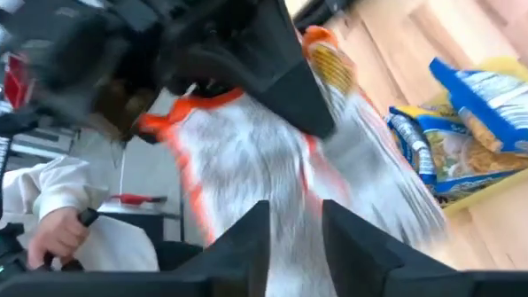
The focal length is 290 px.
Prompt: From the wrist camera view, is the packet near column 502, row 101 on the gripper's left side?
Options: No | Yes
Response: No

